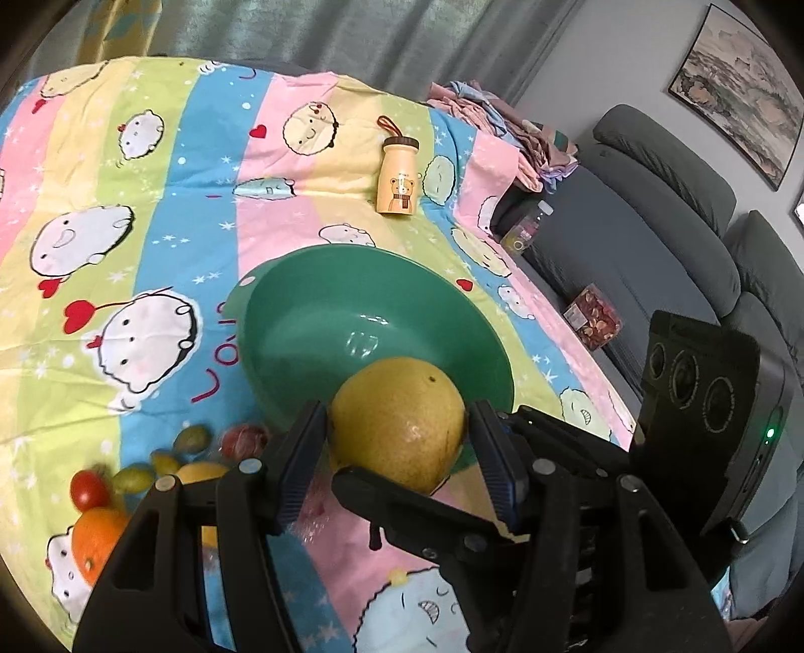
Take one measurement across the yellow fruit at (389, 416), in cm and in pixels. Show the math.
Real size ~ 5.0 cm
Endpoints: (332, 401), (461, 437)
Size in the image = sqrt((461 - 332)**2 + (437 - 401)**2) = 134 px
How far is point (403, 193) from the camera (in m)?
0.477
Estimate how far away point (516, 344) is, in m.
0.429
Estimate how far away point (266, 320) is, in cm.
22.5
